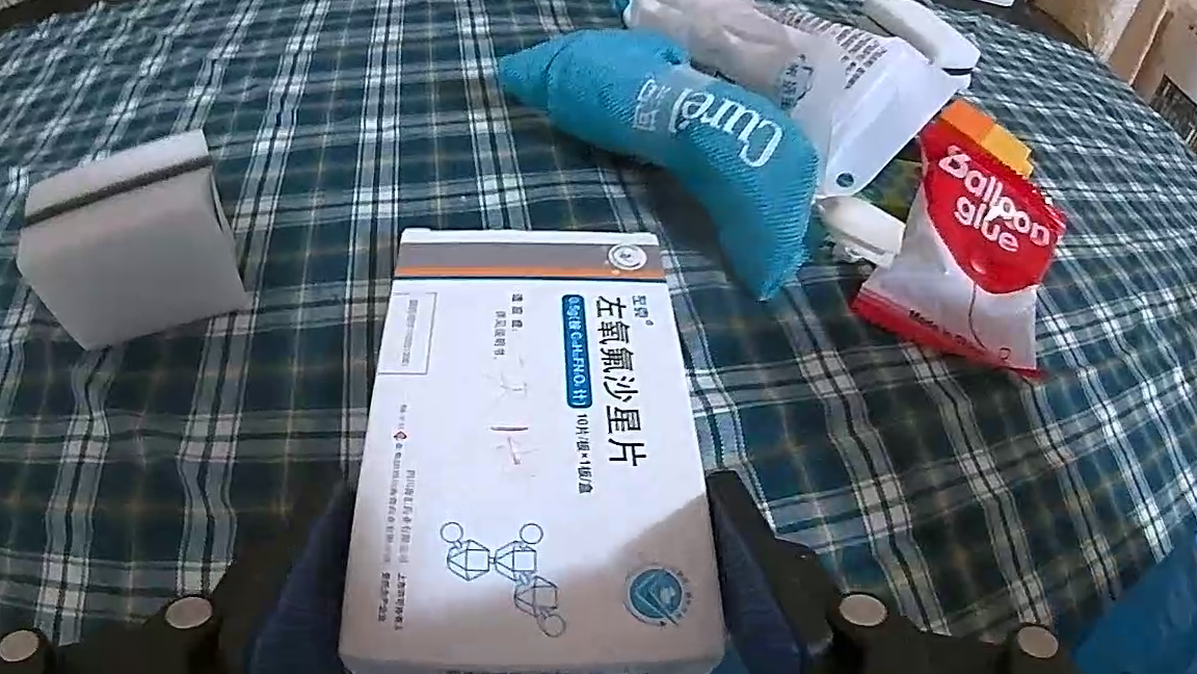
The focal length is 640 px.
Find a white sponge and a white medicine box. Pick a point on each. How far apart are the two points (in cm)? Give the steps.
White sponge: pixel (132, 239), depth ≈ 12.6 cm
White medicine box: pixel (527, 447), depth ≈ 11.4 cm
Difference in the image plane ≈ 10.0 cm
Depth difference = 12.6 − 11.4 = 1.2 cm
Straight-line distance = √(difference in the image plane² + depth difference²) = √(10.0² + 1.2²) = 10.1 cm
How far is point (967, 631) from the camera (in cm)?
11.2
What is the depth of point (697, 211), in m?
0.195
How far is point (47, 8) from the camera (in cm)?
30.4
